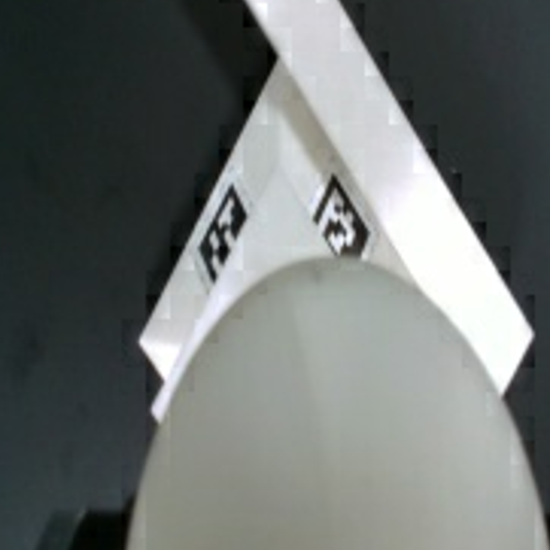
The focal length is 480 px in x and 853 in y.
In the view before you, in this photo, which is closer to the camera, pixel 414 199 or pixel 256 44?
pixel 414 199

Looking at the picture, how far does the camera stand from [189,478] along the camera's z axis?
67 millimetres

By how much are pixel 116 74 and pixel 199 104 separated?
3.4cm

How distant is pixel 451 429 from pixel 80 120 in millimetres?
177

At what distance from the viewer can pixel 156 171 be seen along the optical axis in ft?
0.665

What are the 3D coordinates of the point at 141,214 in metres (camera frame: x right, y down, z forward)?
(-0.056, -0.014, 0.205)

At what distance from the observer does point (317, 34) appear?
16.5 cm

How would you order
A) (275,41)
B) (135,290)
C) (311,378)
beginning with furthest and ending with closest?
(135,290) → (275,41) → (311,378)

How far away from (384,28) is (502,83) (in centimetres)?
5.0

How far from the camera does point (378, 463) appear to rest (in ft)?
0.219

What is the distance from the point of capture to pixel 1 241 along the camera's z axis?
20.9 cm

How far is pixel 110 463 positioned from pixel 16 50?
104mm

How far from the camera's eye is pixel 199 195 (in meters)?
0.203

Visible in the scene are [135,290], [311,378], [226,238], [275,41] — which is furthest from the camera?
[135,290]

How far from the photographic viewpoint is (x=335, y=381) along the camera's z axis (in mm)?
68

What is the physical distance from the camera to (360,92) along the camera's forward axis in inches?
6.52

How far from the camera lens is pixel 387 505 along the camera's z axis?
6.6 centimetres

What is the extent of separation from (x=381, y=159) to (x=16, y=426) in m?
0.169

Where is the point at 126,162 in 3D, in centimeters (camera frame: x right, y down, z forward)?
(-6.2, -2.6, 20.3)

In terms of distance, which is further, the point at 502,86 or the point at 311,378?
the point at 502,86

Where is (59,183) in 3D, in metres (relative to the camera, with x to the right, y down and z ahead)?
(-0.090, -0.021, 0.205)

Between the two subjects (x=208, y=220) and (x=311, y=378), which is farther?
(x=208, y=220)
